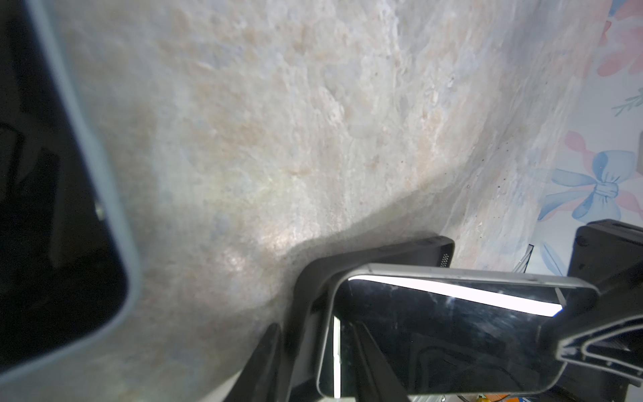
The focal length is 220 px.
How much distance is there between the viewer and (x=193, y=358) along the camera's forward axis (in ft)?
0.25

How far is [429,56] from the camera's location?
0.11m

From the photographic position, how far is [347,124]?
9.0 centimetres

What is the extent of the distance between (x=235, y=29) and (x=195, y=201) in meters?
0.04

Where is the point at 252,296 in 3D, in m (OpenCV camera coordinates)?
(-0.024, 0.032, 0.084)

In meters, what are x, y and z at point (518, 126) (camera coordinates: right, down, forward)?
(0.208, -0.076, 0.228)

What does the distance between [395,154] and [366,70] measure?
0.139 ft

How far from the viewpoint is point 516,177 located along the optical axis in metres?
0.28

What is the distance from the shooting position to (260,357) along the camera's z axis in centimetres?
7.3

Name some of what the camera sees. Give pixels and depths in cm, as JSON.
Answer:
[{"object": "phone case", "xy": [310, 281], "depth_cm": 9.0}]

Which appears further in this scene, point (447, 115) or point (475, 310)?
point (447, 115)

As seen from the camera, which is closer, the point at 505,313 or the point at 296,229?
the point at 296,229

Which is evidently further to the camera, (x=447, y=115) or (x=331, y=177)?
(x=447, y=115)

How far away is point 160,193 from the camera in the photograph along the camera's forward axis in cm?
5.8

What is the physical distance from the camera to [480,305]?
0.373 ft

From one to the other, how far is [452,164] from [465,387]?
12.6cm

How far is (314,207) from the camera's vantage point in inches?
3.60

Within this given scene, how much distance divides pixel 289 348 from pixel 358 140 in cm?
8.6
